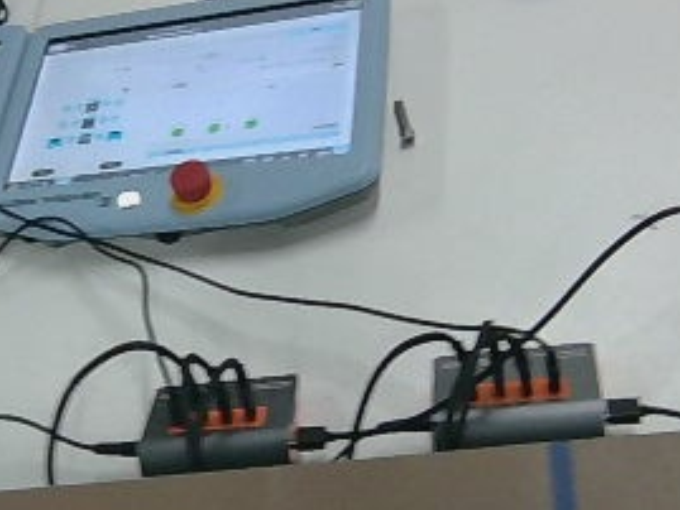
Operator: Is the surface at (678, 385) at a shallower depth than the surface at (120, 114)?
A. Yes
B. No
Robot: A
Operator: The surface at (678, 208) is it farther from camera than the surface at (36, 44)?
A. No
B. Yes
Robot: A
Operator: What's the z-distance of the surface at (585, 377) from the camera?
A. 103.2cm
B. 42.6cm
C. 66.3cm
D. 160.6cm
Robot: C
